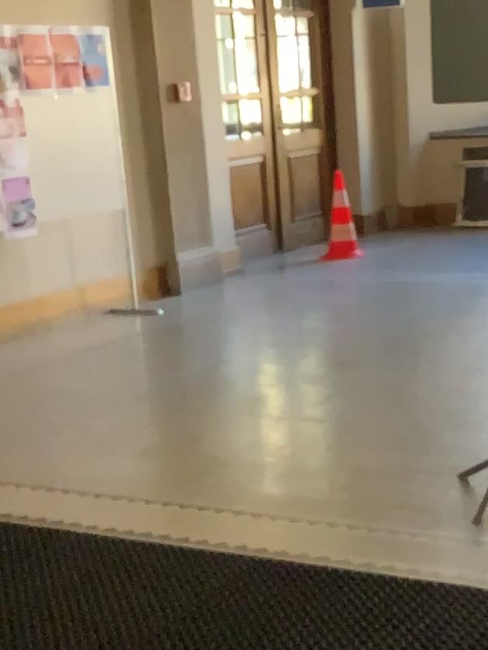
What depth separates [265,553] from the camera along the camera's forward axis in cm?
415

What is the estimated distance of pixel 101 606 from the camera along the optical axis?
3809 mm

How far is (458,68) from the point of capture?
4341mm

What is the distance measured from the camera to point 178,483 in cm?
491

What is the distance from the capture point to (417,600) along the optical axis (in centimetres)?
366
